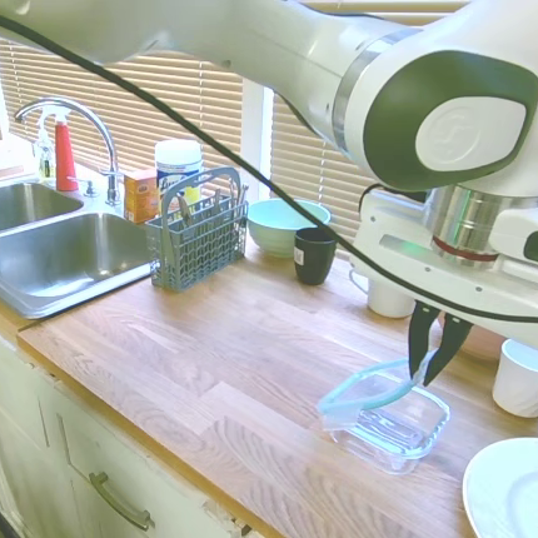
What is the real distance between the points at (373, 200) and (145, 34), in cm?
27.5
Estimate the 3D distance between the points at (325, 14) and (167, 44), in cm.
13.7
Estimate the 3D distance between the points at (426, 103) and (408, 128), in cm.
1.6
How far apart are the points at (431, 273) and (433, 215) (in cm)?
6.1
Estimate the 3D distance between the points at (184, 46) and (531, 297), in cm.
32.0
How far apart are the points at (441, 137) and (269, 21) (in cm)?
15.0
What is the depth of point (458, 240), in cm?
37.5
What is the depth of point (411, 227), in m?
0.424
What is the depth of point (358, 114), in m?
0.303
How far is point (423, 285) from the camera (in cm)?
44.0
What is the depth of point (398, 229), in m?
0.434
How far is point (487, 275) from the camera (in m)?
0.398
